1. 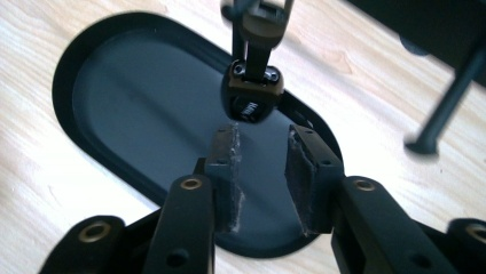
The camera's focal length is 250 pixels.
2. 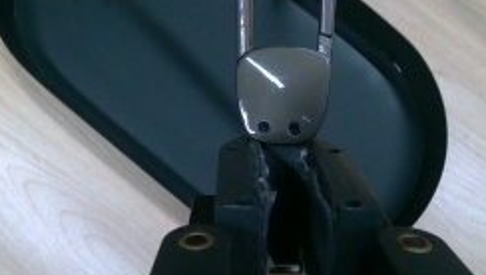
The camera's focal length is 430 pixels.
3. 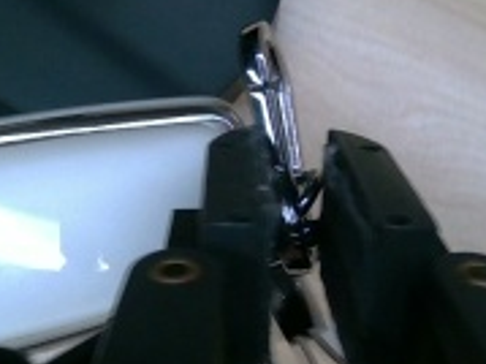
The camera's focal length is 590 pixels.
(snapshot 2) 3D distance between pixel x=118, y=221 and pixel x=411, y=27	22.5 cm
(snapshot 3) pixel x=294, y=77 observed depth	25.2 cm
